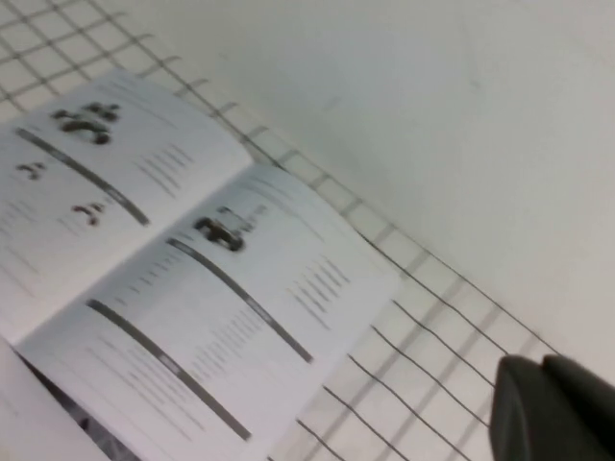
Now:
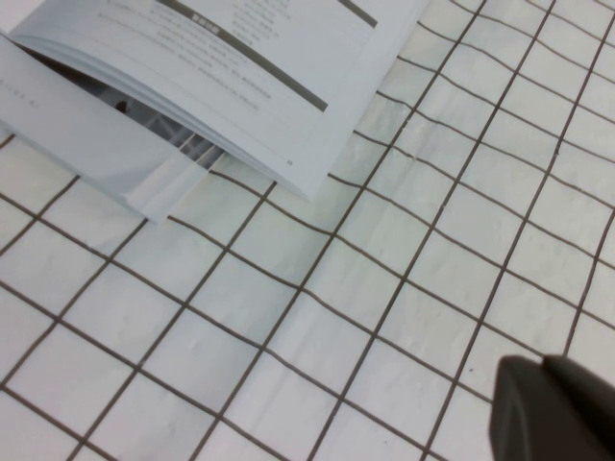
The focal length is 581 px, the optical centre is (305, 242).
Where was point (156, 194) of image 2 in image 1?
out of view
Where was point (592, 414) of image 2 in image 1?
on the gripper
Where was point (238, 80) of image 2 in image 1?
[183, 415]
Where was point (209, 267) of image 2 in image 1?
out of view
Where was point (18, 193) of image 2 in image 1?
out of view
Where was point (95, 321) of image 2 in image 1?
out of view
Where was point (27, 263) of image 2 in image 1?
out of view
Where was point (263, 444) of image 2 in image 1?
out of view
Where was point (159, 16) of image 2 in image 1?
[133, 355]
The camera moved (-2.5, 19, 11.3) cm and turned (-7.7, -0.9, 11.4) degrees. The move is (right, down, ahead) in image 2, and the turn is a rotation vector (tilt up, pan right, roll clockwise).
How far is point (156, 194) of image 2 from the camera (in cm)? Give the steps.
Same point in image 1: out of view, so can't triangulate
Depth by eye ≈ 33.5 cm
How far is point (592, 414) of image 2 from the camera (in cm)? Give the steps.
Same point in image 1: it moves with the camera, so can't triangulate
Depth by eye ≈ 9.3 cm
